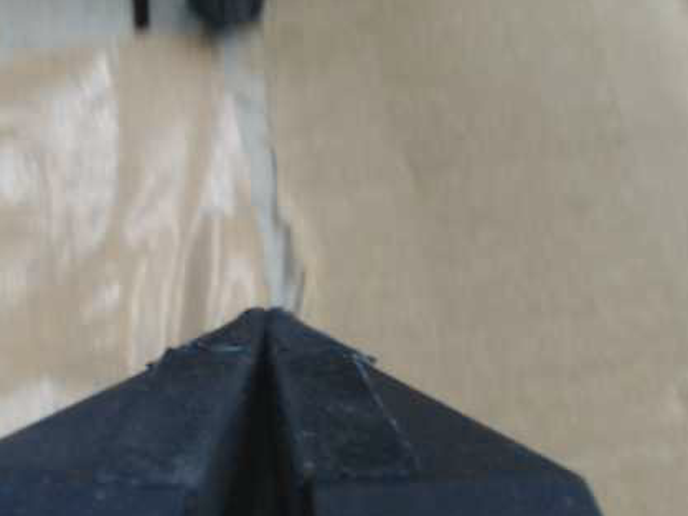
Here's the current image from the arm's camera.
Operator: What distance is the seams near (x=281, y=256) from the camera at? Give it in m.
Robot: 0.180 m
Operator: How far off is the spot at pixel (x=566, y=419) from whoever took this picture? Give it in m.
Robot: 0.165 m
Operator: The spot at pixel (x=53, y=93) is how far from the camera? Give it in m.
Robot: 0.193 m
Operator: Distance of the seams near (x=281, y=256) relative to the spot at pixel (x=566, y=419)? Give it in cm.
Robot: 5.4 cm
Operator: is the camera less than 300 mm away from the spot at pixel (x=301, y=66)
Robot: Yes
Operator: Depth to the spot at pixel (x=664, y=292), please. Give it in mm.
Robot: 175 mm
